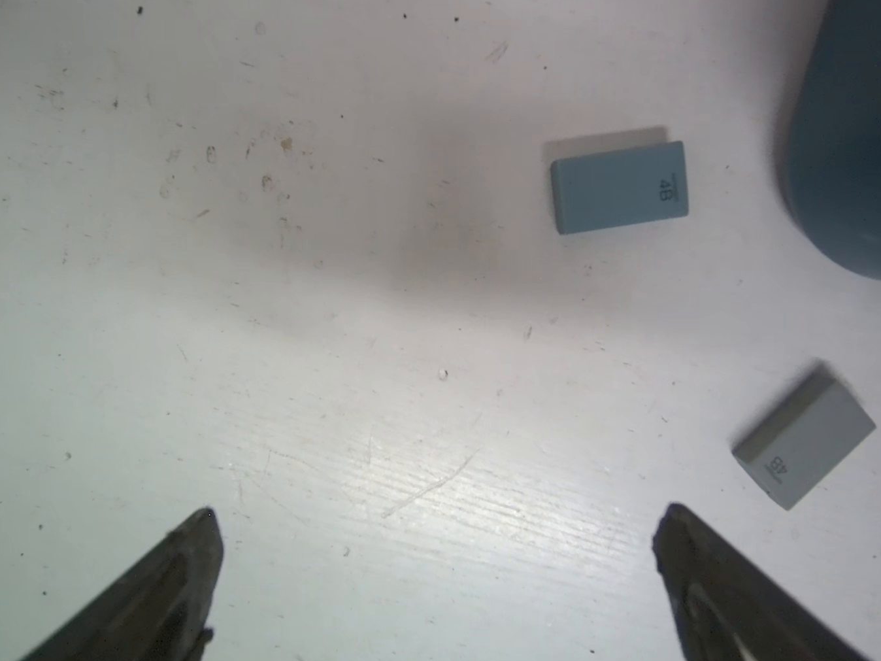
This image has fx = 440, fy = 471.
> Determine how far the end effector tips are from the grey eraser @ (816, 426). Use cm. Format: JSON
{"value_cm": 15.2}
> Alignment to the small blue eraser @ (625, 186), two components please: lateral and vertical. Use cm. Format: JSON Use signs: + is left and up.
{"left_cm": -6.3, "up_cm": 4.6}
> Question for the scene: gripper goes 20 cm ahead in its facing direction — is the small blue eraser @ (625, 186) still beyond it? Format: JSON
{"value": false}
